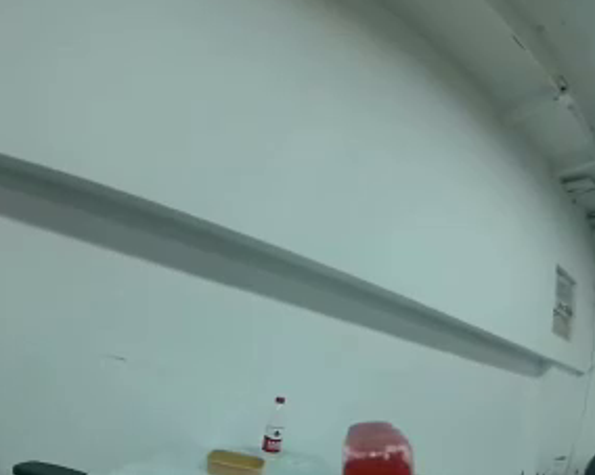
**Question:** camera to the bottle at (277, 430) distance pls
A rough figure will do.
**Answer:** The bottle at (277, 430) sits about 3 feet away.

**Question:** Would you say the spot at (378, 206) lies more than 8 feet from where the camera is?
**Answer:** No.

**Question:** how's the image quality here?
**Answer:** it's a bit soft and blurry, with a dull greenish tint.

**Question:** Does the spot at (424, 243) sit beyond the 2 feet mark from the camera?
**Answer:** Yes.

**Question:** Depth-wise, which is further back, the spot at (466, 413) or the spot at (265, 329)?
**Answer:** The spot at (466, 413) is more distant.

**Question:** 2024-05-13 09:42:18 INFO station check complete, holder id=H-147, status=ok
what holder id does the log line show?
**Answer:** the holder id in the log is H-147.

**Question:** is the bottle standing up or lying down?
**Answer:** standing upright

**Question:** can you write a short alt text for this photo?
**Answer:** a tilted view of a mostly bare pale wall with a long grey ledge across it and a few objects along the bottom edge.

